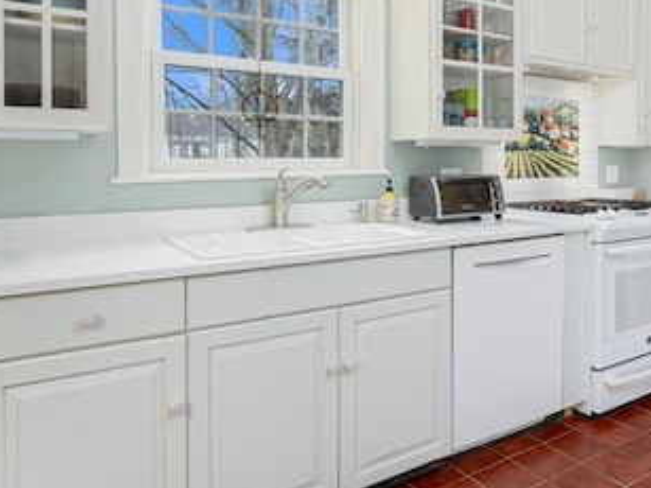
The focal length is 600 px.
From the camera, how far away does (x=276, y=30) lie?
8.71 feet

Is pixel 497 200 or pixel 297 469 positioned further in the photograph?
pixel 497 200

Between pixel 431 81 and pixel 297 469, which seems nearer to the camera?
pixel 297 469

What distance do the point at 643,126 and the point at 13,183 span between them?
3.09m

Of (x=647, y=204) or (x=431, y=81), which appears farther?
(x=647, y=204)

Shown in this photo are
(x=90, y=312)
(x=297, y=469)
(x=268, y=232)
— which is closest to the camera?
(x=90, y=312)

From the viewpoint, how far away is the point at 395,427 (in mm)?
2215

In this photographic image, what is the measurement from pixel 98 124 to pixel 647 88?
114 inches

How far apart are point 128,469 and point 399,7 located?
2.06 metres

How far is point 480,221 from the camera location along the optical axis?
2.70 metres

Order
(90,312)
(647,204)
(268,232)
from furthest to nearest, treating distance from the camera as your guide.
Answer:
(647,204) > (268,232) > (90,312)

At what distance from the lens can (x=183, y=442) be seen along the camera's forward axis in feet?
6.21

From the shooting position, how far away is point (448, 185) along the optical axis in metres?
2.66

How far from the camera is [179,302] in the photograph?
1.84 metres

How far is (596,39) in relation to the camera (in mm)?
2988

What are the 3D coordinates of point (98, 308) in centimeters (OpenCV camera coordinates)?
(-55, 15, 176)

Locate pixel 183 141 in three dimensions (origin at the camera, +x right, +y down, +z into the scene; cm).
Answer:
(-53, -42, 253)

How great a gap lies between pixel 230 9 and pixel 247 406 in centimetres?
158

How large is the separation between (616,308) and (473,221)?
781mm

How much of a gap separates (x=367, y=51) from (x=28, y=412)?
1.87 meters

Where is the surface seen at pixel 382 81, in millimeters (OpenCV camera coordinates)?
(275, -761, 2757)

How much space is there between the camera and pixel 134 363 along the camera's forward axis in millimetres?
1814

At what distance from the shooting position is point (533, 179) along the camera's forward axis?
332 cm
